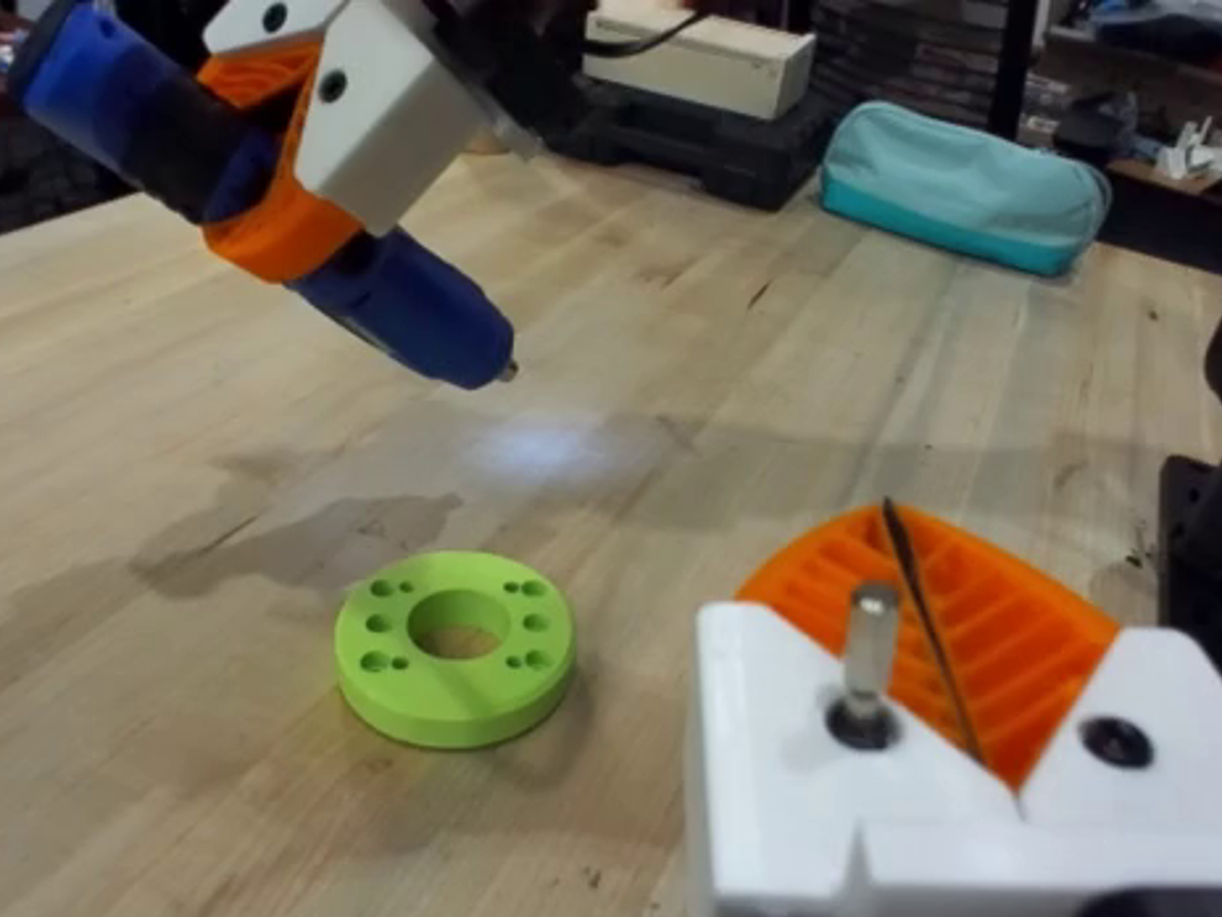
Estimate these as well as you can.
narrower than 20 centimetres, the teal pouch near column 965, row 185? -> Yes.
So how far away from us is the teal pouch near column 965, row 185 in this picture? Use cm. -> Around 80.1 centimetres.
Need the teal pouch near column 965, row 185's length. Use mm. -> around 234 millimetres
